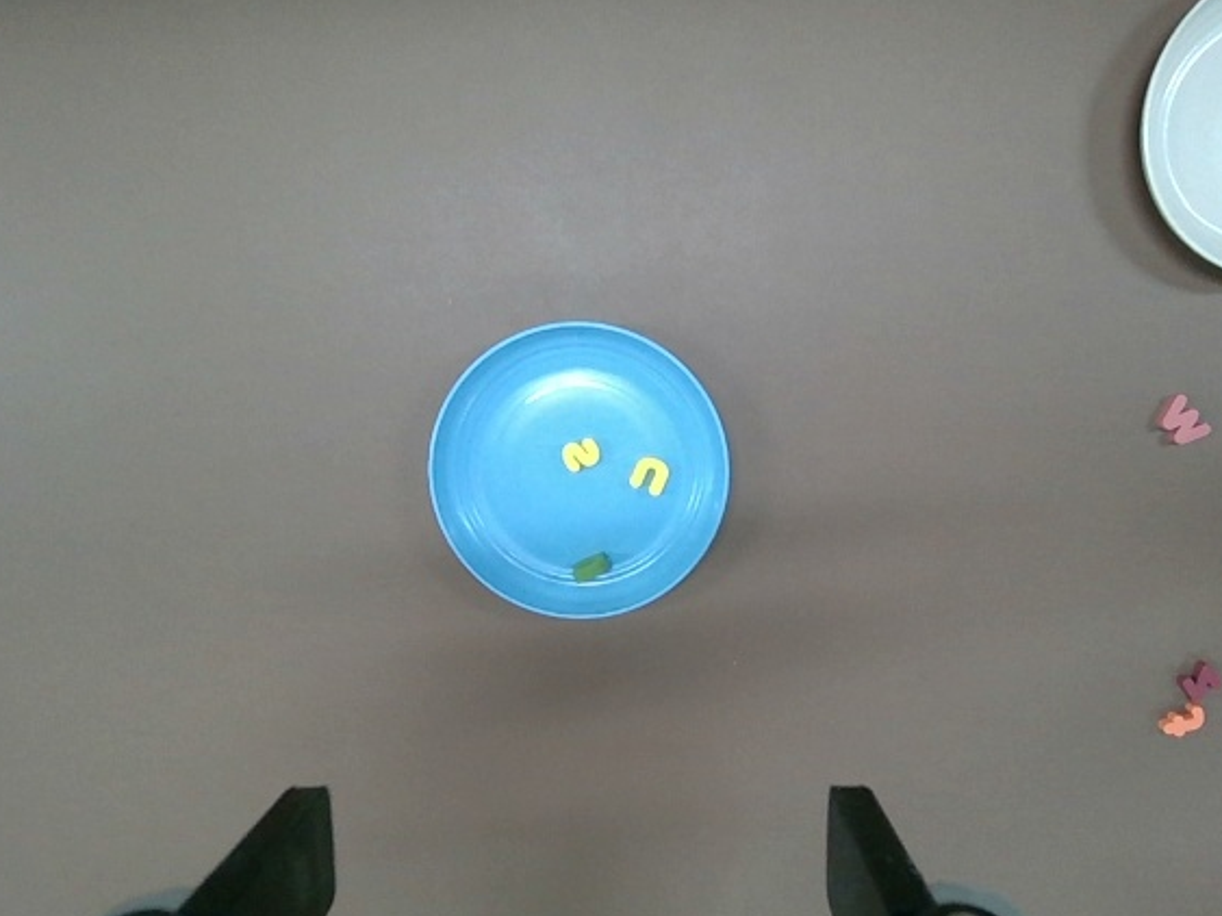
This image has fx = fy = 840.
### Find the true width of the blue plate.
19.6 centimeters

